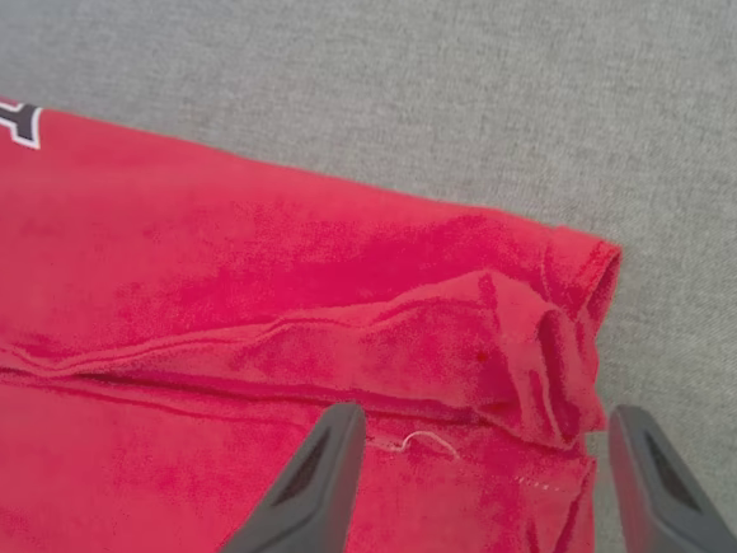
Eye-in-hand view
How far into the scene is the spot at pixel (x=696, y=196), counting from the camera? about 0.180 m
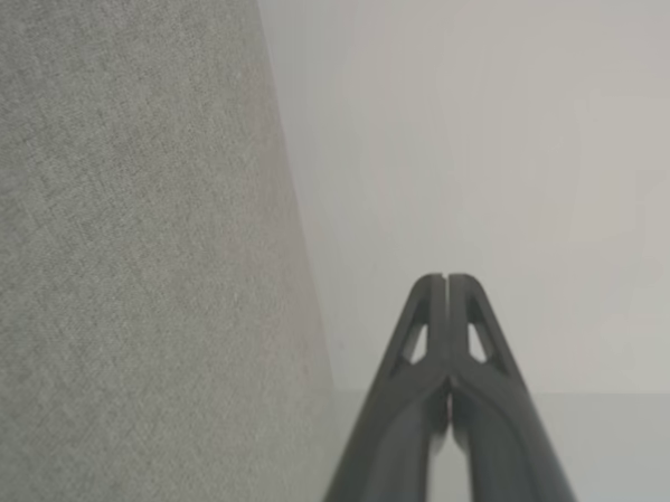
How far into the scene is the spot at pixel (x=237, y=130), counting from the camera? about 0.321 m
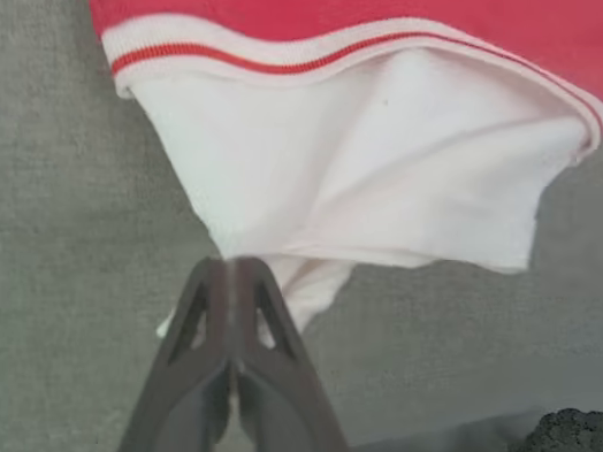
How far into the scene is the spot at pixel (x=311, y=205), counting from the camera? about 0.164 m
